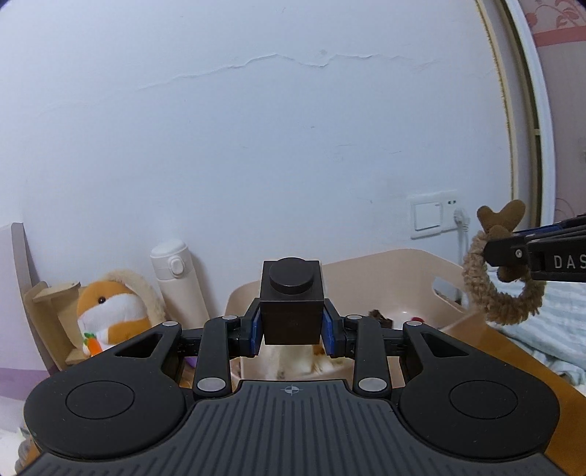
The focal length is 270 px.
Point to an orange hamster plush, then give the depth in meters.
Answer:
(110, 311), 0.288 meters

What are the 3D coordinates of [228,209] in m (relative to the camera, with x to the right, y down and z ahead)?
(-0.103, -0.050, 0.441)

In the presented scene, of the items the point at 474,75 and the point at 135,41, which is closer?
the point at 135,41

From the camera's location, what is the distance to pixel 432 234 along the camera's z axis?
53.6 centimetres

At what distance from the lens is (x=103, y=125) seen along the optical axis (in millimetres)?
354

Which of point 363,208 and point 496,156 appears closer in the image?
point 363,208

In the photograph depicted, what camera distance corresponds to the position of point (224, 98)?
15.43 inches

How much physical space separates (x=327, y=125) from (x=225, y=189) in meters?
0.205

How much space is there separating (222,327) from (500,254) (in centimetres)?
16.5

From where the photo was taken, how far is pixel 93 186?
0.376 m

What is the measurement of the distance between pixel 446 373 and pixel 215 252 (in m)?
0.431

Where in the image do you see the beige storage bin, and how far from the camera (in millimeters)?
(370,282), 407 millimeters

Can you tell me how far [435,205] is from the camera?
0.517 meters

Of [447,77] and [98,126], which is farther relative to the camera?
[447,77]

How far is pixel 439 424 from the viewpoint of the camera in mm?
42

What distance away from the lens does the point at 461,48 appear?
44.0cm

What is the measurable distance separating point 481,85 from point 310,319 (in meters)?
0.717

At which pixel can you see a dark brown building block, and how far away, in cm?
[291, 306], 12.6 cm

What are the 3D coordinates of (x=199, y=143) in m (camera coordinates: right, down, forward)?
(-0.147, -0.156, 0.403)

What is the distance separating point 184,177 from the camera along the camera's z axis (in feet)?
1.352

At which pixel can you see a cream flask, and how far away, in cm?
[178, 282], 38.2 cm
